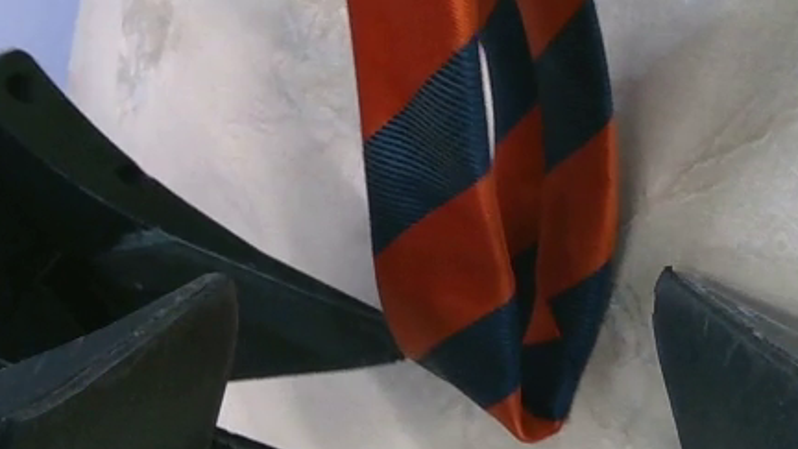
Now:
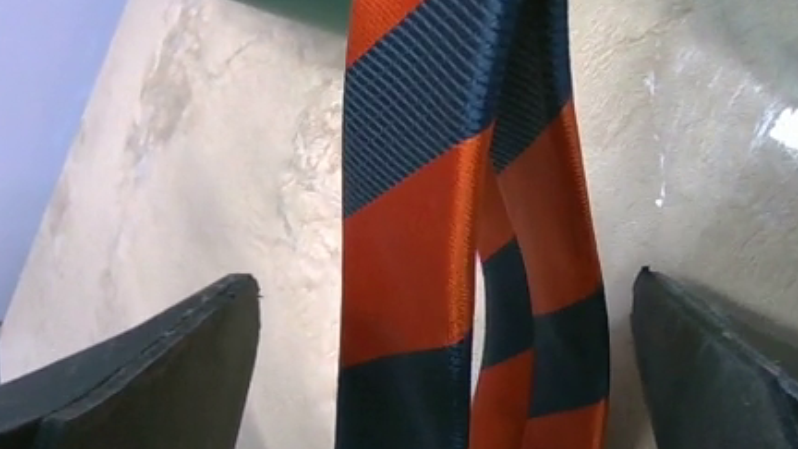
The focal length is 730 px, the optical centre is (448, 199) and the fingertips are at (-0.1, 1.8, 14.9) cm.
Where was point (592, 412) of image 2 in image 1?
[601, 140]
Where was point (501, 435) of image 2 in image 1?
[525, 204]
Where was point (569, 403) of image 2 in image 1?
[580, 139]
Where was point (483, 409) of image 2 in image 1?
[504, 181]
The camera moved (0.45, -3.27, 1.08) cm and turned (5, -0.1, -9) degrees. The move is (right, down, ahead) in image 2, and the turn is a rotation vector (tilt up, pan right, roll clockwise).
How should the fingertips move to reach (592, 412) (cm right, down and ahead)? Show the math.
In image 1: (601, 140)
Lens distortion: small
With the camera's turn undone = (601, 140) rotated by (-5, 0.1, 9) degrees = (604, 228)
Parallax in y = 228 - 412 = -184 px
Pixels from centre = 228 - 199 = 29 px
Depth = (focal length · move down - pixels from centre · move ahead) / parallax = (730 · (-3.27) - 29 · 1.08) / (-184) = (-2387.1 - 31.32) / (-184) = -2418.42 / (-184) = 13.1 cm
Right of the camera = (x - centre x) · depth / focal length = (592 - 448) · 13.1 / 730 = 2.6 cm
Down from the camera = (y - centre y) · depth / focal length = (412 - 199) · 13.1 / 730 = 3.8 cm
From the fingertips = (right, down, depth) - fingertips = (2.6, 3.8, 13.1) - (-0.1, 1.8, 14.9) = (2.7, 2.0, -1.8) cm
Would closing now pinch that exact spot? maybe
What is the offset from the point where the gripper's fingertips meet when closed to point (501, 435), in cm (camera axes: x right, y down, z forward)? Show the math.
In image 1: (525, 204)
Lens distortion: small
With the camera's turn undone = (525, 204) rotated by (-5, 0.1, 9) degrees = (520, 280)
Parallax in y = 280 - 435 = -155 px
Pixels from centre = 280 - 199 = 81 px
Depth = (focal length · move down - pixels from centre · move ahead) / parallax = (730 · (-3.27) - 81 · 1.08) / (-155) = (-2387.1 - 87.48) / (-155) = -2474.58 / (-155) = 16.0 cm
Right of the camera = (x - centre x) · depth / focal length = (501 - 448) · 16.0 / 730 = 1.2 cm
Down from the camera = (y - centre y) · depth / focal length = (435 - 199) · 16.0 / 730 = 5.2 cm
From the fingertips = (right, down, depth) - fingertips = (1.2, 5.2, 16.0) - (-0.1, 1.8, 14.9) = (1.3, 3.4, 1.1) cm
Would closing now pinch that exact spot? no
